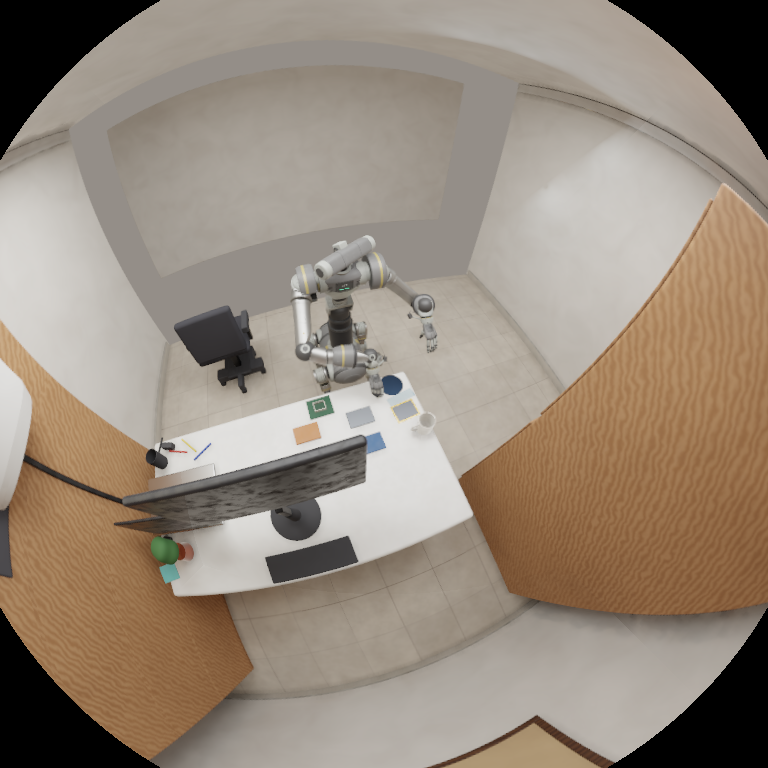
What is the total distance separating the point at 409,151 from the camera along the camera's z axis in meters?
3.11

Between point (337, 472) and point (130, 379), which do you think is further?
point (130, 379)

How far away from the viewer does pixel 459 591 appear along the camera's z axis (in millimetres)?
1461

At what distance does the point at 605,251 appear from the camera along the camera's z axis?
4.835ft

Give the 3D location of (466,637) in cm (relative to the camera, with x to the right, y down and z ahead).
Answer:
(59.6, 183.0, 124.8)

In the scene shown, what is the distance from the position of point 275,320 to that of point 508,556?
302.3cm

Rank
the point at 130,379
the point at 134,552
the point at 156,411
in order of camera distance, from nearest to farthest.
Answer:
1. the point at 134,552
2. the point at 130,379
3. the point at 156,411

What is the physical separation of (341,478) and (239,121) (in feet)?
13.86

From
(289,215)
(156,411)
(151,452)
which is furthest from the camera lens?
(289,215)

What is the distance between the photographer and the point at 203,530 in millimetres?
942

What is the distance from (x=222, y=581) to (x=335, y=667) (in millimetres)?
1171

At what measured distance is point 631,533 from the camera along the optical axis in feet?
1.79

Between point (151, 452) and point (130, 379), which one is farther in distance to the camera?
point (130, 379)

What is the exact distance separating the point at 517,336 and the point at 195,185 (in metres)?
4.78

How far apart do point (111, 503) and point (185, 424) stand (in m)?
1.38

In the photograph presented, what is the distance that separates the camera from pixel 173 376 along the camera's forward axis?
222.6 centimetres

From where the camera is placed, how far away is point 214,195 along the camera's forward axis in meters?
2.62

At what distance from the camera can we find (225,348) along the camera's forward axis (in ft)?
5.59

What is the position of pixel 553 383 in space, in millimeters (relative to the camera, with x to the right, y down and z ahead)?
(1837, -5, 2503)

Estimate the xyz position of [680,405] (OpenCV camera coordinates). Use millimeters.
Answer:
(778, 56, 387)

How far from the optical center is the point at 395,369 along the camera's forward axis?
2450 mm

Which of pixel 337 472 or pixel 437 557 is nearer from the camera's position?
pixel 337 472

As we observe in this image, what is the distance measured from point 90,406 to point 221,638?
1770 mm
